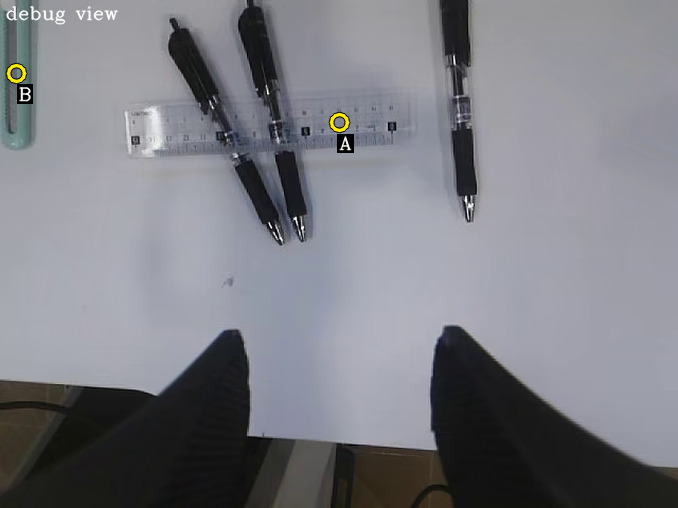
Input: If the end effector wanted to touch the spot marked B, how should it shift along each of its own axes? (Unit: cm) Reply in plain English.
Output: In the end effector's own frame, reaching the spot marked B takes a move of 18.7cm left, 3.1cm up and 23.1cm forward.
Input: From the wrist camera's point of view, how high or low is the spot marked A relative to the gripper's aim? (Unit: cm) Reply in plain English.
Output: In the eye-in-hand camera, the up/down gap between the gripper's aim and the spot marked A is 0.8cm up.
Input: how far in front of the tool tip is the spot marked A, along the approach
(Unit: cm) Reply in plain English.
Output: The axial distance from the jaws to the spot marked A is 20.3cm.
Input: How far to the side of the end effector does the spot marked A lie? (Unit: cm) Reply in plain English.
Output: To line the gripper up with the spot marked A, it needs to move 0.6cm right.
